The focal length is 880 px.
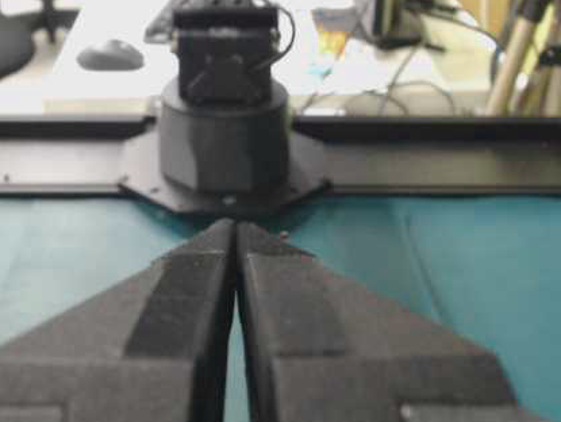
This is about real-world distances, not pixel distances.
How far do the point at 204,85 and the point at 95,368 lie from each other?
2.296 ft

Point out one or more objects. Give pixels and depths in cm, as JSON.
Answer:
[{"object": "white desk", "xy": [127, 14], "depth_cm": 166.4}, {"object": "computer mouse", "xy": [112, 54], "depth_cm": 139.5}]

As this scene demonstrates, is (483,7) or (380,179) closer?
(380,179)

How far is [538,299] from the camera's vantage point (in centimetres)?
70.0

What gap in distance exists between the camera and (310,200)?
83.2 centimetres

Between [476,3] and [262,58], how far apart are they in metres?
1.921

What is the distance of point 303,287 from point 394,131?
2.896 ft

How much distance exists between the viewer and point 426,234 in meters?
0.783

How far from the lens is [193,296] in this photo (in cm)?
9.2

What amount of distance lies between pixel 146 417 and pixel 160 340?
14 millimetres

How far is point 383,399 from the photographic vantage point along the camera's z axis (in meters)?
0.067

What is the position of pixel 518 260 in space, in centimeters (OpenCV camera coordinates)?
(20.0, 4.2, 75.2)

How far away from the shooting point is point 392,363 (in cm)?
7.0

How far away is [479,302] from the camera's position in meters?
0.693

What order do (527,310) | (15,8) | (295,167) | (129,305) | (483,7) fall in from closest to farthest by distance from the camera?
1. (129,305)
2. (527,310)
3. (295,167)
4. (483,7)
5. (15,8)

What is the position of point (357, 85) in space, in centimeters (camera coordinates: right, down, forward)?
(11.4, -18.5, 131.1)

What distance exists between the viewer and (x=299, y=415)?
0.212 ft

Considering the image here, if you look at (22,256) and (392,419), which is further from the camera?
(22,256)
